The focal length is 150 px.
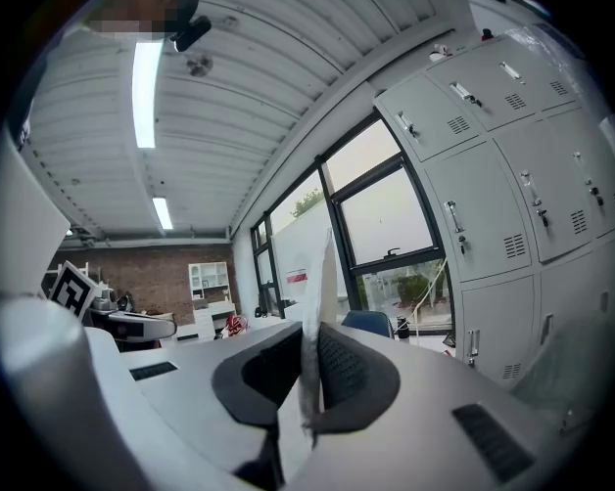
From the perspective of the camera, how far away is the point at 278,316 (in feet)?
9.767

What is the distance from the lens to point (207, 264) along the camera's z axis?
3.733 metres

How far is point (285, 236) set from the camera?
2689mm

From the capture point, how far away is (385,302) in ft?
4.409

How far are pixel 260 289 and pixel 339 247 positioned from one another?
2712 mm

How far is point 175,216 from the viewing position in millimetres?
2874

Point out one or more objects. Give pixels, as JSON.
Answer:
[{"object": "cushion", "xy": [324, 291]}]

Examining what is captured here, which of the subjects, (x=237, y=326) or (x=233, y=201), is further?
(x=233, y=201)

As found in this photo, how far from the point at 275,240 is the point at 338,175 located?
1783mm

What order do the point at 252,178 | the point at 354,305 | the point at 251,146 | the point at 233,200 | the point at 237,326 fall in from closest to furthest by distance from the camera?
the point at 354,305
the point at 237,326
the point at 251,146
the point at 252,178
the point at 233,200

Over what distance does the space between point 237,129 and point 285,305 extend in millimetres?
3013

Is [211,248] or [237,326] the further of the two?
[211,248]

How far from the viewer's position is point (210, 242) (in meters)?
3.903

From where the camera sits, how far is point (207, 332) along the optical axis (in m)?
2.847

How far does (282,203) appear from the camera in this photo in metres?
2.792

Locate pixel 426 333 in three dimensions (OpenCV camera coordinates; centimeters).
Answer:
(101.2, 74.6, 94.2)

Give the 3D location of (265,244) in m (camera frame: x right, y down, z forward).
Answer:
(-0.923, -0.034, 3.239)

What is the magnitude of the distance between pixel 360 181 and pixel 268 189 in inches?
64.64
